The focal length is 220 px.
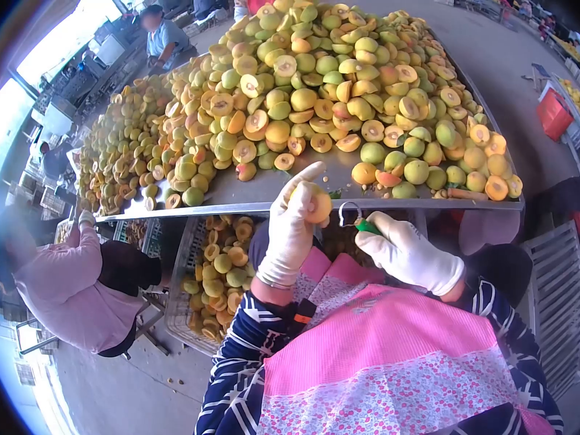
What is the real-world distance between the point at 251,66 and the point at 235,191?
37.5cm

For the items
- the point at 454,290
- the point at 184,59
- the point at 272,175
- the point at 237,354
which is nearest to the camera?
the point at 454,290

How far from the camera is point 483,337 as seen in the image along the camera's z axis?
6.17 inches

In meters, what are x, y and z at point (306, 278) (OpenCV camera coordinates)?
(0.034, 0.130, 0.463)

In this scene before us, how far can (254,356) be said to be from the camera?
30.6 cm

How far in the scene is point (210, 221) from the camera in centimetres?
84.5

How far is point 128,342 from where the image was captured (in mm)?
653

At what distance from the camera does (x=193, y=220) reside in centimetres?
81.0

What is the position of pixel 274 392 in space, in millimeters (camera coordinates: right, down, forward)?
(-21, 188, 187)

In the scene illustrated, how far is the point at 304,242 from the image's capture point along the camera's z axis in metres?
0.331

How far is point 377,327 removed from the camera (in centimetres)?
23.6

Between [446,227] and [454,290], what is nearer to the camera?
[454,290]

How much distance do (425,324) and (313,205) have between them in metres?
0.223

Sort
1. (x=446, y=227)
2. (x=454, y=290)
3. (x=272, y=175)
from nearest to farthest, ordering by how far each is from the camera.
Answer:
(x=454, y=290), (x=272, y=175), (x=446, y=227)

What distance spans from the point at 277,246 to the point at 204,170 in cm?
44.9

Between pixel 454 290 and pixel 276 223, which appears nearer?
pixel 454 290

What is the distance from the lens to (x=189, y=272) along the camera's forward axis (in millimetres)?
829

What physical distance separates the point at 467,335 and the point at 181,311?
924mm

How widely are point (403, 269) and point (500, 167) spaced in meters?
0.428

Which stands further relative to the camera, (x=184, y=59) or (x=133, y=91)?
(x=184, y=59)

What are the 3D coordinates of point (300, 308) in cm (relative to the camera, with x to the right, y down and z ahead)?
(1.7, 15.2, 35.3)

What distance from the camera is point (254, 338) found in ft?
1.028

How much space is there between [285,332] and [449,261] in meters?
0.276
